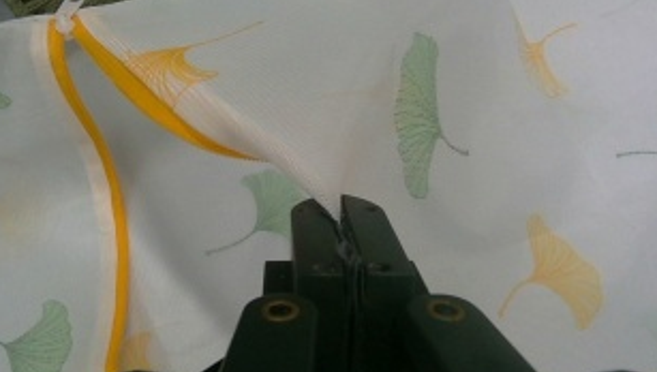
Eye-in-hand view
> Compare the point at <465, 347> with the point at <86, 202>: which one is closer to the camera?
point at <465, 347>
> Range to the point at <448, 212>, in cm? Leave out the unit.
25.6
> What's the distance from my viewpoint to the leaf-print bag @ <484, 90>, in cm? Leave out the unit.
28.3
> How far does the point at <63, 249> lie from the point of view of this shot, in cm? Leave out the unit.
24.1
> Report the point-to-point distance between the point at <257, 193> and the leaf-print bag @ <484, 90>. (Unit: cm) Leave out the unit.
14.6
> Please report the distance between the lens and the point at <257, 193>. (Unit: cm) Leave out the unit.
25.5
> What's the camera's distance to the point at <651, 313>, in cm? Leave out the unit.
23.8
